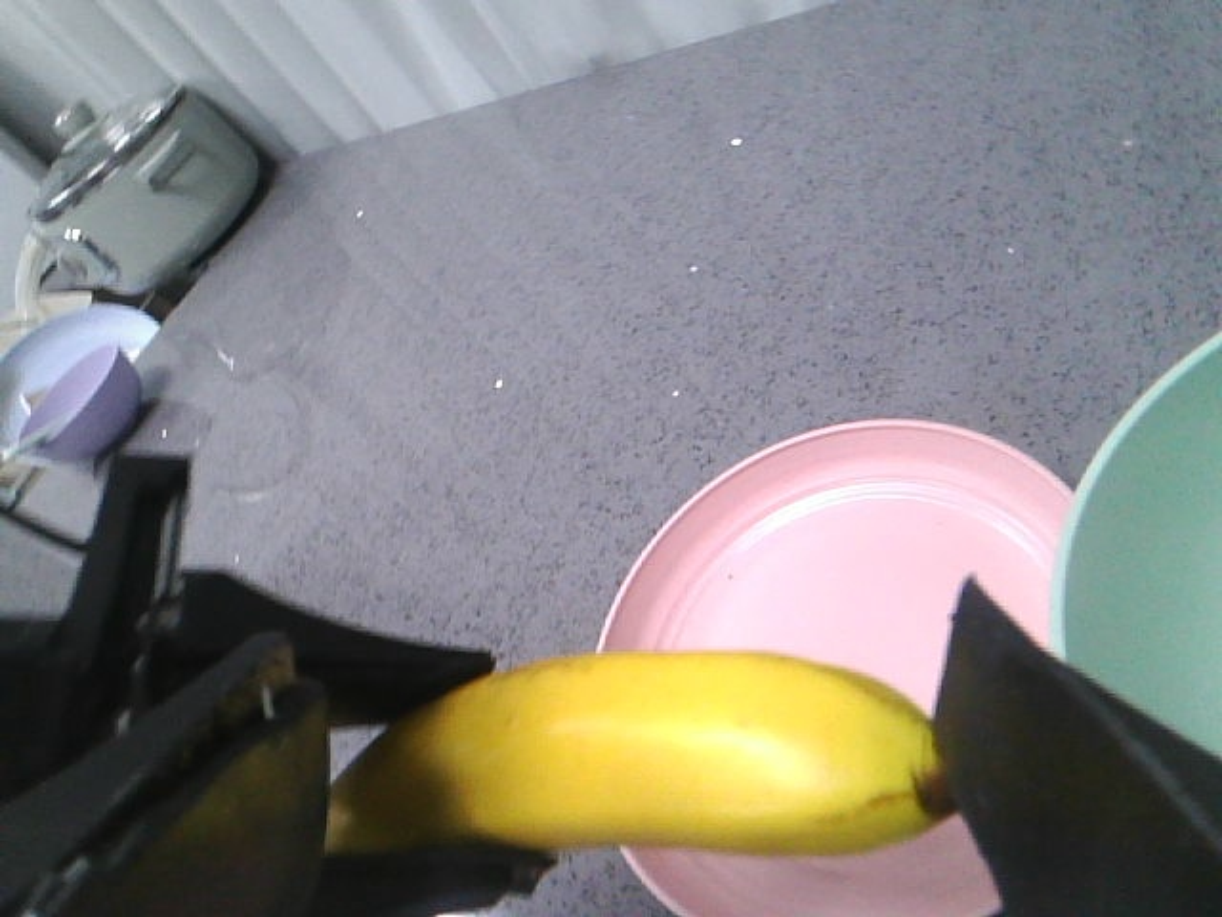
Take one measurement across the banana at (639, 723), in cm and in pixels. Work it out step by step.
Physical size: about 3.5 cm
Endpoints: (639, 842), (640, 653)
Apparent size = sqrt((640 - 639)^2 + (842 - 653)^2) = 189 px
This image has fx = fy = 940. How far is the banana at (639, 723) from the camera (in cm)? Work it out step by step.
Depth = focal length * physical size / apparent size = 940 * 3.5 / 189 = 17.4 cm
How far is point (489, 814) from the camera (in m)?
0.20
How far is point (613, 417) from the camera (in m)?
0.52
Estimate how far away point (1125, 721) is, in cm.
8.6
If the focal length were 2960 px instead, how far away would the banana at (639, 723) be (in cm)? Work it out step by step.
Depth = focal length * physical size / apparent size = 2960 * 3.5 / 189 = 54.8 cm
